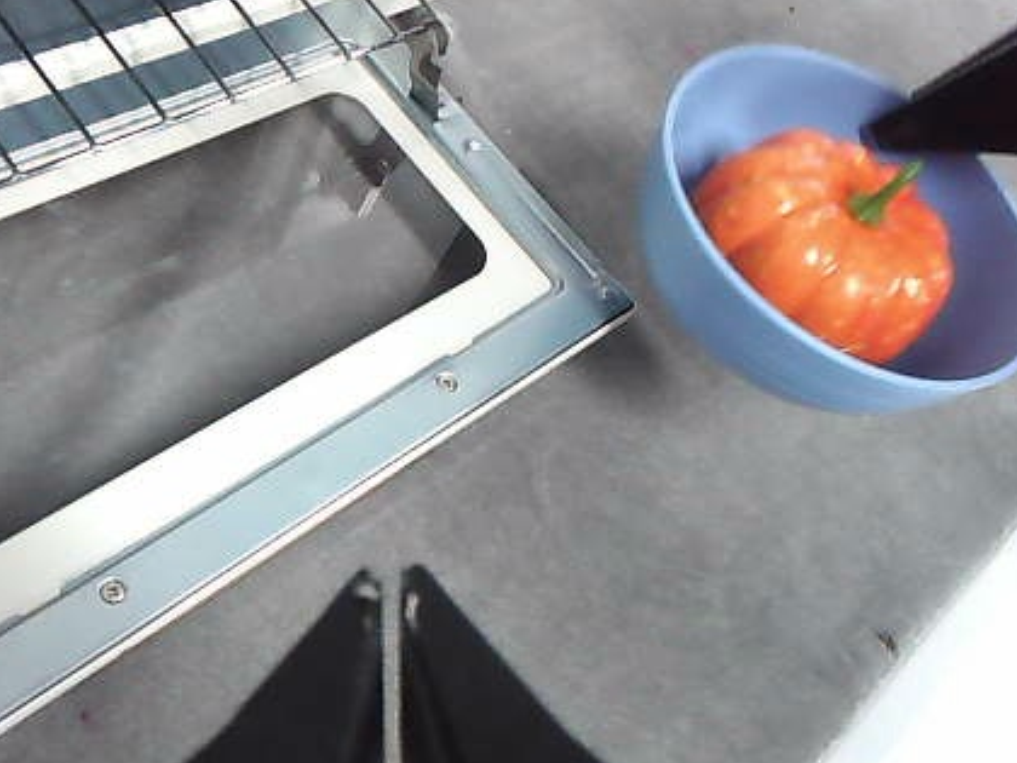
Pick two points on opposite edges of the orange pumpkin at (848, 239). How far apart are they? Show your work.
Actual size: about 8.3 cm
Edge pixels: (746, 148), (934, 316)
Apparent size = sqrt((934 - 746)^2 + (316 - 148)^2) = 252 px
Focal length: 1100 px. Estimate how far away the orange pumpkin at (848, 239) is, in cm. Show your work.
Depth = focal length * actual size / apparent size = 1100 * 8.3 / 252 = 36.2 cm
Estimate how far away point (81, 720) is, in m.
0.299
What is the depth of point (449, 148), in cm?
41.3
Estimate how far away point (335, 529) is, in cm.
35.2
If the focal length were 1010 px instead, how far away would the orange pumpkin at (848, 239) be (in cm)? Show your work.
Depth = focal length * actual size / apparent size = 1010 * 8.3 / 252 = 33.3 cm
